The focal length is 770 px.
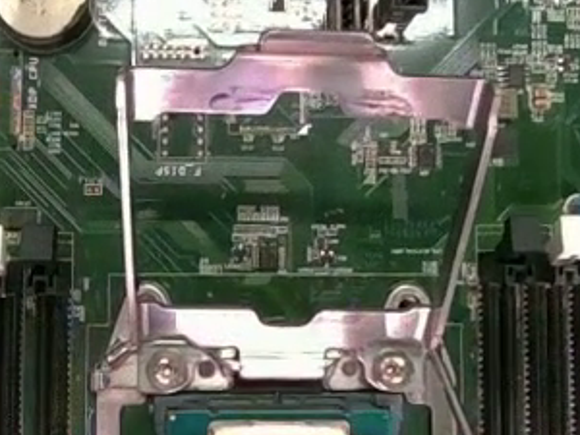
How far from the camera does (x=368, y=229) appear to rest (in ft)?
0.550

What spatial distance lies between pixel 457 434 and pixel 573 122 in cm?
7.3

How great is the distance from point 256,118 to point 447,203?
0.149ft

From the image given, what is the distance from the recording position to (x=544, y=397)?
16.6 cm

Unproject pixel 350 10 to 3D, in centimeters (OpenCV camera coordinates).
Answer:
(1.2, -4.3, 16.0)

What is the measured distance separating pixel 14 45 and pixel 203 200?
2.09 inches

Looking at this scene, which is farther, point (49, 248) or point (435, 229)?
point (435, 229)

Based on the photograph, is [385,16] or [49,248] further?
[385,16]

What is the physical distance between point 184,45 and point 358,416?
0.087 meters

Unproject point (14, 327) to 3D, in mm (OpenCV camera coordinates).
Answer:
(-57, 23, 155)

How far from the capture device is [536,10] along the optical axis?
175 mm

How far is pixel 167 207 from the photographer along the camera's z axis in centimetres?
16.3

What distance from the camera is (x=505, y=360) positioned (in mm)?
166

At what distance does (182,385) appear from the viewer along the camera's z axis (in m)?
0.156

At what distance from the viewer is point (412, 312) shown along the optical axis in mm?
165

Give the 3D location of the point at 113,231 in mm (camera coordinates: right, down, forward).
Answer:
(-38, 3, 161)

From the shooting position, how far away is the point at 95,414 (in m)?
0.157

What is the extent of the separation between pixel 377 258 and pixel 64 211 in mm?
68

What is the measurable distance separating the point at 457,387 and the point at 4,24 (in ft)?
0.402

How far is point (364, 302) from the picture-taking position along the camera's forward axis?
16.6 cm
